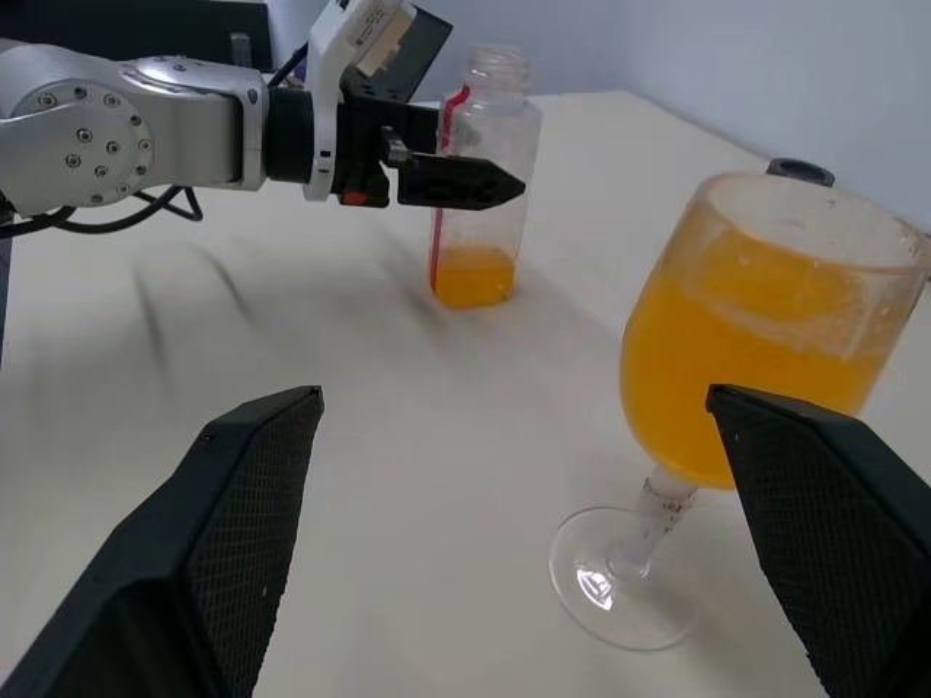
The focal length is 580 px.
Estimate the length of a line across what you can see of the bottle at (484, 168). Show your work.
True size ≈ 16.2 cm
Endpoints: (466, 307), (500, 46)
Size in pixels = √((500 - 466)² + (307 - 46)²) = 263 px
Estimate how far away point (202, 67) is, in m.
0.293
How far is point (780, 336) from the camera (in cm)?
15.0
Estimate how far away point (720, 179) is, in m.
0.175
